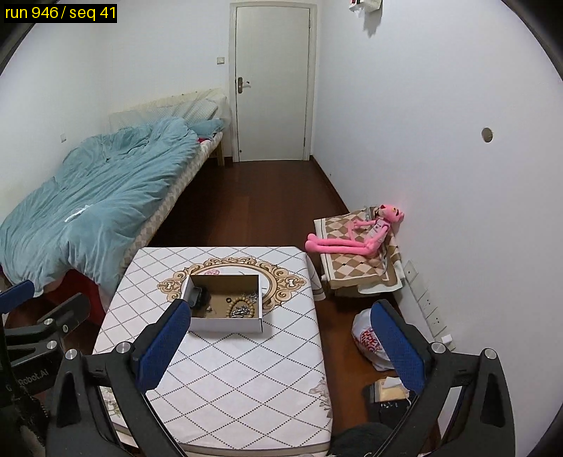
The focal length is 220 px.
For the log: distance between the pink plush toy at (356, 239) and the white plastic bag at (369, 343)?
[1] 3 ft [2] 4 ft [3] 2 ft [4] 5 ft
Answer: 3
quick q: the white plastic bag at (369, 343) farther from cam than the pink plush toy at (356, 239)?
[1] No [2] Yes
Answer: 1
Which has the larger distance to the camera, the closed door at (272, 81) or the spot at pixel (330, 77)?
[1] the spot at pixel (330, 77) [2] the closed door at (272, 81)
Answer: 2
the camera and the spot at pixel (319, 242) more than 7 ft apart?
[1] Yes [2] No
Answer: 2
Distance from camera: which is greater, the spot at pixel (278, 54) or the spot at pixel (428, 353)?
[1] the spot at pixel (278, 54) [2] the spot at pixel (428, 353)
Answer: 1
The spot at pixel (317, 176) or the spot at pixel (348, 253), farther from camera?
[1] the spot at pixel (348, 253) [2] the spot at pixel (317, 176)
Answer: 2
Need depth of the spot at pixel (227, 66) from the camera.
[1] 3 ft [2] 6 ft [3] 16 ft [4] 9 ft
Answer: 2
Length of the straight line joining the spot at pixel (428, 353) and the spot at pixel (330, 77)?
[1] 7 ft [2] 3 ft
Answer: 1
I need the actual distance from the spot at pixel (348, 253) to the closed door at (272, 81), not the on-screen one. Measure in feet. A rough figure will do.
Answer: 7 ft.
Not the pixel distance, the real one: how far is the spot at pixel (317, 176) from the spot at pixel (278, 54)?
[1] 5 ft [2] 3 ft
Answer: 1
